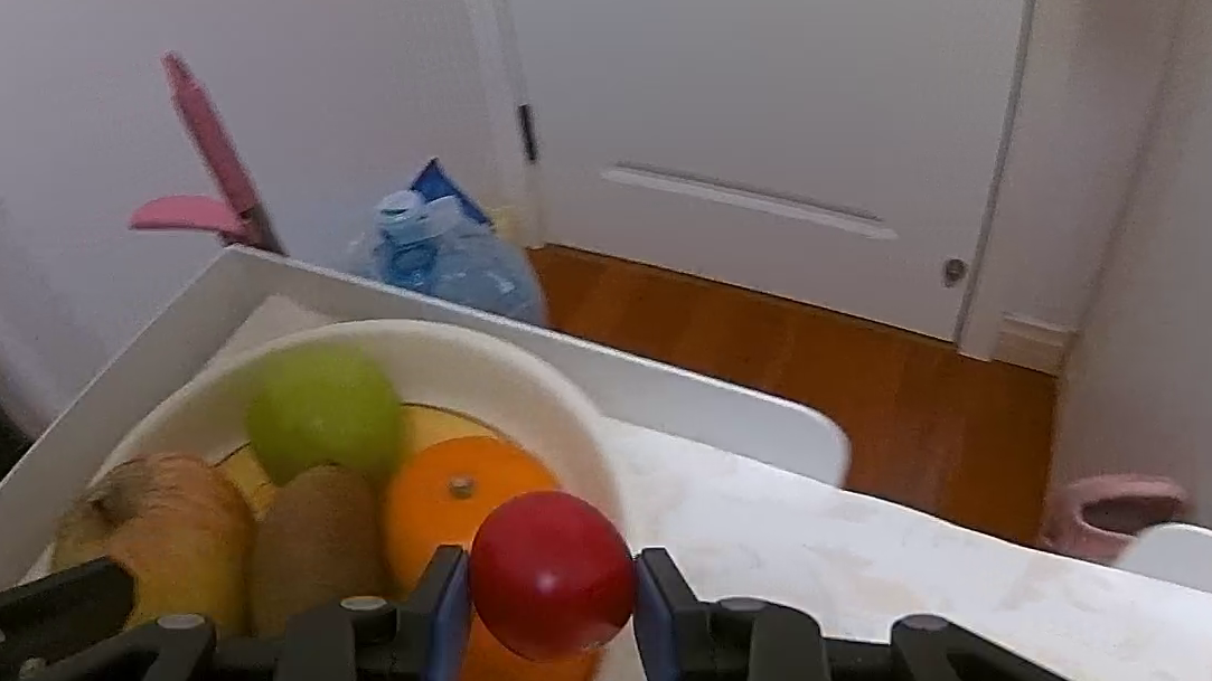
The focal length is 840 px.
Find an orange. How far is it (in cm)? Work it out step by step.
Pixel: (438, 497)
Opposite edges: (383, 540), (519, 448)
Size in pixels = sqrt((519 - 383)**2 + (540 - 448)**2) = 164 px
True size ~ 4.8 cm
Distance from the camera = focal length * true size / size in pixels = 840 * 4.8 / 164 = 24.6 cm
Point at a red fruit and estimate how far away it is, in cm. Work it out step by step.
Pixel: (550, 563)
Opposite edges: (536, 492), (565, 655)
Size in pixels = sqrt((565 - 536)**2 + (655 - 492)**2) = 166 px
True size ~ 2.8 cm
Distance from the camera = focal length * true size / size in pixels = 840 * 2.8 / 166 = 14.2 cm
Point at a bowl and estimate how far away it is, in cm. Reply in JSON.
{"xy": [476, 376], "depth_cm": 29.4}
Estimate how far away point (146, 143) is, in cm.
79.0
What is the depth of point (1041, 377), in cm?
119.5
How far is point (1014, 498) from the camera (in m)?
1.067
